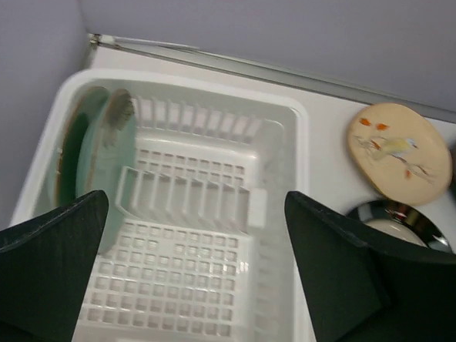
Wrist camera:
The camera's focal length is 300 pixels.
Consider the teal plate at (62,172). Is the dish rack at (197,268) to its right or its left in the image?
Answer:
right
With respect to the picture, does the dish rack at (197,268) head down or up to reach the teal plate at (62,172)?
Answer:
up
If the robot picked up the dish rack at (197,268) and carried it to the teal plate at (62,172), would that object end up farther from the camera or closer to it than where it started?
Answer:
closer
